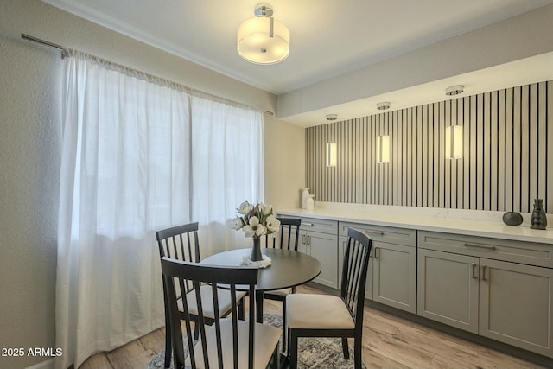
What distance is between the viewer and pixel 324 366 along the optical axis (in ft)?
5.98

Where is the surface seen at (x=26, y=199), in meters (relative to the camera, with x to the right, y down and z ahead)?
(-1.64, 0.10, 1.66)

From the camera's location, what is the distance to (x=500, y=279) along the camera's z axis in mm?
1978

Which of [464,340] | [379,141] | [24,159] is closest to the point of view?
[24,159]

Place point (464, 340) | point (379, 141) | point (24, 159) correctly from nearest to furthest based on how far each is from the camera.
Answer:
point (24, 159)
point (464, 340)
point (379, 141)

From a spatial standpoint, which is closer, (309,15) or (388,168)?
(309,15)

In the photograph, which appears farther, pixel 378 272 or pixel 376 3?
pixel 378 272

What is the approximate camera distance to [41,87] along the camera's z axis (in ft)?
5.62

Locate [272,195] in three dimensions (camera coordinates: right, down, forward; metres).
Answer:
(-0.05, 0.15, 3.45)

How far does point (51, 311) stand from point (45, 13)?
2.04 m

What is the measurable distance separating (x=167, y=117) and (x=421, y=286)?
282cm

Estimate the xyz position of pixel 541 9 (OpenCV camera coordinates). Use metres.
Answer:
(1.85, -1.22, 1.76)

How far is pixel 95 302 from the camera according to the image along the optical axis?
6.28 ft

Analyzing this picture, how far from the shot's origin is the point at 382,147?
2.96 meters

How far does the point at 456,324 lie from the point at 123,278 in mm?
2822

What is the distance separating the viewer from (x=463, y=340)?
216 cm

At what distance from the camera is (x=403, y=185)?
3.07 meters

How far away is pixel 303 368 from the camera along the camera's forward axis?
5.92ft

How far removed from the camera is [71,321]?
5.92 ft

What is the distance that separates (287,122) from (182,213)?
6.70 feet

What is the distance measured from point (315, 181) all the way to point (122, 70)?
2809mm

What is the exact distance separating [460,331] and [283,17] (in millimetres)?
2984

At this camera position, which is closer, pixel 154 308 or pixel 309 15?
pixel 309 15
